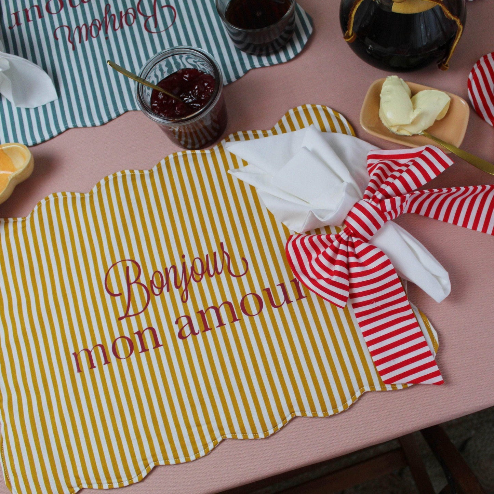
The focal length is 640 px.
1. From the camera, how far is the surface at 212,412, in cm?
About 69.6 cm.
2. Would the white cloth napkin @ 328,193 be more than 100 cm from the camera in this shot?
nope
3. Need depth of the peach ceramic butter dish @ 438,129 from the camera. Give it in cm.
Roughly 70.9 cm.
4. Tell me the distance between the surface at 251,38 and the peach ceramic butter dish @ 438,129. Give it in cm.
Roughly 23.2 cm in a straight line.
5. If I'm looking through this camera, how far away is the gold spoon in jar @ 141,80, in cm?
That's 65.9 cm.
6. What depth does the camera see the surface at 188,346 at, in cm?
70.5 cm, roughly.
